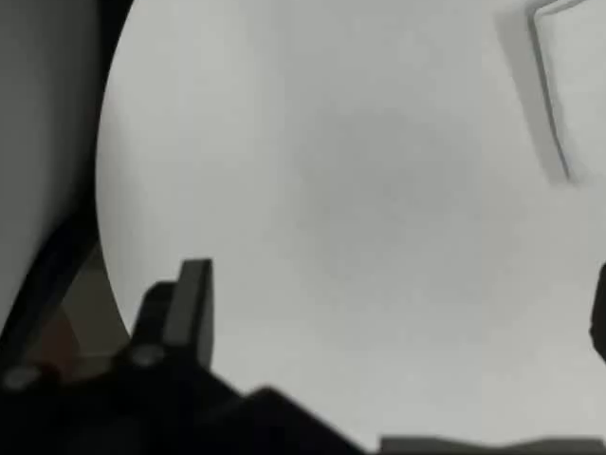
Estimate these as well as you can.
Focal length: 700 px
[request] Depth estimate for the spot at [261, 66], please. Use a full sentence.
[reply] The distance from the camera to the spot at [261, 66] comes out to 54.6 cm.
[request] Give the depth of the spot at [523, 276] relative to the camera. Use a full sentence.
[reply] The scene depth at the spot at [523, 276] is 60.6 cm.
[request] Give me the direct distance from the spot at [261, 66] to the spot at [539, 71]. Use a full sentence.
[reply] The segment joining the spot at [261, 66] and the spot at [539, 71] has a length of 20.8 cm.
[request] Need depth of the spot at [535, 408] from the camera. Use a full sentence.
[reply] The distance between the lens and the spot at [535, 408] is 68.1 cm.
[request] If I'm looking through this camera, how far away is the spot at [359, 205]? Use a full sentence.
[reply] The camera sees the spot at [359, 205] at a depth of 59.5 cm.
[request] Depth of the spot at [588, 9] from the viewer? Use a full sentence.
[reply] The range from the camera to the spot at [588, 9] is 48.2 cm.
